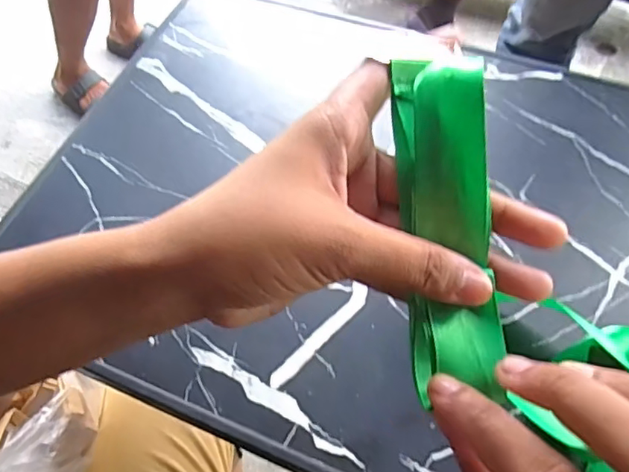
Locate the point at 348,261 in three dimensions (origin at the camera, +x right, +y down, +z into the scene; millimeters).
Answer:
(10, 8, 192)

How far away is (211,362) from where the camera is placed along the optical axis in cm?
34.7

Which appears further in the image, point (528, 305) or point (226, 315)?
point (528, 305)

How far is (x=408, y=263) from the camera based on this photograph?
20.0cm

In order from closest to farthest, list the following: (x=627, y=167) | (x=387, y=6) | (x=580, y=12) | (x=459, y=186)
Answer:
(x=459, y=186), (x=627, y=167), (x=580, y=12), (x=387, y=6)

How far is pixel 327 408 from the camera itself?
343mm

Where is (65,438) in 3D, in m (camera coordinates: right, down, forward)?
(-0.197, 0.158, 0.427)

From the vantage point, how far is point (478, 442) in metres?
0.186

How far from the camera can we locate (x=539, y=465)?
0.175 meters

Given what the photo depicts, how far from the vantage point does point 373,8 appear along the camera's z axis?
1746 mm

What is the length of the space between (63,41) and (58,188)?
0.919 meters

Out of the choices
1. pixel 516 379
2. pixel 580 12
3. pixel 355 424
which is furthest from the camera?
pixel 580 12

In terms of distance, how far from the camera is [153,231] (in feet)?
0.619

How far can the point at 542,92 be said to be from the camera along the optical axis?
0.503m

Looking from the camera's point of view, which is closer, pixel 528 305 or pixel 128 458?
pixel 528 305

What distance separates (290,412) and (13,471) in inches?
8.50

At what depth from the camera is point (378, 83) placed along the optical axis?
0.756 ft

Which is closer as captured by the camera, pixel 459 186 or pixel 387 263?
pixel 387 263

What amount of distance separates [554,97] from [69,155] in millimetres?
405

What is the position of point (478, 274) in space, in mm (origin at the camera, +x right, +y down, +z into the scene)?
(57, 13, 216)

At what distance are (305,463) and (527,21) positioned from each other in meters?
1.002

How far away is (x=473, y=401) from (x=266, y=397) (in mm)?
172

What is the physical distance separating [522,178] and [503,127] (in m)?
0.052
